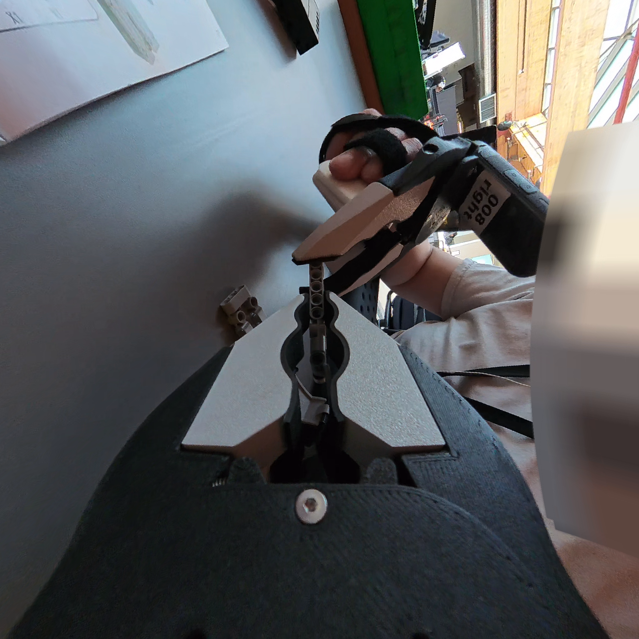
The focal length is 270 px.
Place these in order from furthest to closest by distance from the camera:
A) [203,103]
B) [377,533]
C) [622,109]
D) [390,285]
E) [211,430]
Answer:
[622,109] → [390,285] → [203,103] → [211,430] → [377,533]

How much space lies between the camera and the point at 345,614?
0.039 meters

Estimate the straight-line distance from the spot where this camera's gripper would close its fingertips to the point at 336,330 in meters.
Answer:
0.054

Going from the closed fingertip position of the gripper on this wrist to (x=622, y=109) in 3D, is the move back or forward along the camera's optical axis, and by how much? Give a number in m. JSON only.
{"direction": "forward", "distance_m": 3.992}

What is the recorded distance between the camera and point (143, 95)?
133 mm

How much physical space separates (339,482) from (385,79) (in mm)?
840

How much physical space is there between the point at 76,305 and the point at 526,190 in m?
0.255

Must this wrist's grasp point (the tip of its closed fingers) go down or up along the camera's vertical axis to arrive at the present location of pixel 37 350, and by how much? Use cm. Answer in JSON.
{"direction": "down", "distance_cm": 2.5}

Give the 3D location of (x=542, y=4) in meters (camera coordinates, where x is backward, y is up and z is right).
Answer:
(-4.354, 5.111, 3.625)

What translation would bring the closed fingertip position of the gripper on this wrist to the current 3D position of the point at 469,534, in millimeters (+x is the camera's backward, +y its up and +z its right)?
(106, -52, 27)

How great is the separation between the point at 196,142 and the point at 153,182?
47mm

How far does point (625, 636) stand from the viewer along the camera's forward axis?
18.1cm

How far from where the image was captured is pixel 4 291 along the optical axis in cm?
8.3

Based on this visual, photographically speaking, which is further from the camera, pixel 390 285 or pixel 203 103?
pixel 390 285

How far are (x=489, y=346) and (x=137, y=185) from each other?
39.5cm

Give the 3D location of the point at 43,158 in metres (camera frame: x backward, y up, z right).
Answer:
(-0.096, 0.058, -0.099)

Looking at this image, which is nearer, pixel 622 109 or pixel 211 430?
pixel 211 430

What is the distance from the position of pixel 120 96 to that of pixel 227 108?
83mm

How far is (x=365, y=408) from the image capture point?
73 mm

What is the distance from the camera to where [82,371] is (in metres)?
0.097

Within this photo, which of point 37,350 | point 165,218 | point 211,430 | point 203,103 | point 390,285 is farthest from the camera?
point 390,285

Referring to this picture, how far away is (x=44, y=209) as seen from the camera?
0.308ft

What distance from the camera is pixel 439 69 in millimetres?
4633

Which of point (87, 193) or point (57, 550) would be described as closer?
point (57, 550)

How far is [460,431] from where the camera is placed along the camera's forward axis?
67 mm

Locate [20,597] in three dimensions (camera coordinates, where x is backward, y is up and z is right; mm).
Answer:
(-78, -81, -87)
